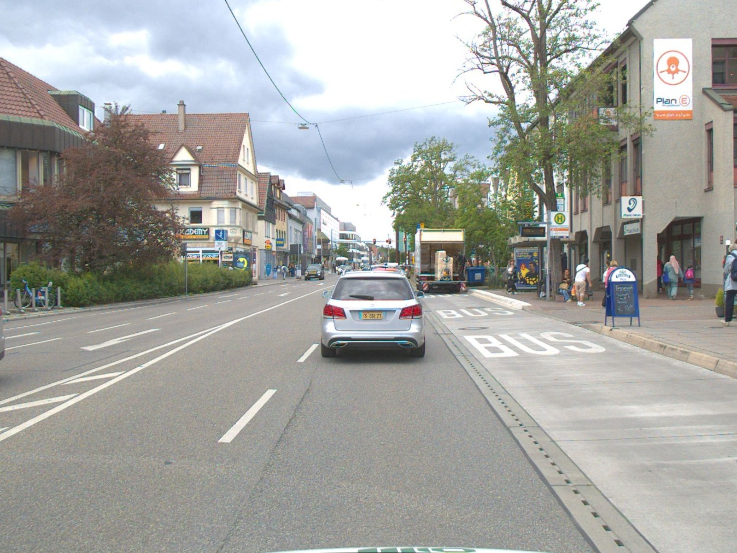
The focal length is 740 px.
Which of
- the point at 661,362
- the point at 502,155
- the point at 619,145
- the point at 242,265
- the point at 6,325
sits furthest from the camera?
the point at 242,265

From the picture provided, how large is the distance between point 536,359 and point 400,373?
9.19ft

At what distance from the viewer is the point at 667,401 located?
818 centimetres

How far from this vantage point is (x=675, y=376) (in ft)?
32.1

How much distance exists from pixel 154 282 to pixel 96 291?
22.5 ft

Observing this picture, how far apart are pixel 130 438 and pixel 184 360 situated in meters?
5.77

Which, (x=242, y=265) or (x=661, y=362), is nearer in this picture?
(x=661, y=362)

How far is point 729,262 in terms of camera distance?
50.5 feet

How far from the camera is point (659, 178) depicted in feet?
94.8

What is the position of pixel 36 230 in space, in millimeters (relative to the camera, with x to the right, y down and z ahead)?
(-16158, -2141, 36375)

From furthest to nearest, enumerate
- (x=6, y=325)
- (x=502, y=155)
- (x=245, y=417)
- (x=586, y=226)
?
(x=586, y=226) → (x=502, y=155) → (x=6, y=325) → (x=245, y=417)

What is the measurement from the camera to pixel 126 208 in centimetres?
3293

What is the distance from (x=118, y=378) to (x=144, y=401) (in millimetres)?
1987

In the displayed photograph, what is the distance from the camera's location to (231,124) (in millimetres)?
70483

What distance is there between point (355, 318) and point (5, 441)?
242 inches

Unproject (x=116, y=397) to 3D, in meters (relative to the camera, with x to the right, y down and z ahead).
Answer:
(-3.02, 1.39, 8.96)

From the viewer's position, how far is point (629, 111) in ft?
92.0

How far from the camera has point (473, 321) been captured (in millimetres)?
20845

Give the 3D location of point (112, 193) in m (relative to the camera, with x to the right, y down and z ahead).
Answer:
(-10.88, -3.36, 31.77)

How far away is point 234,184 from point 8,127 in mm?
31025

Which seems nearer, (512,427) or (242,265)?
(512,427)

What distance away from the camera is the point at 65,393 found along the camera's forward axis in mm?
8932

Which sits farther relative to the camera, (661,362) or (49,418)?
(661,362)
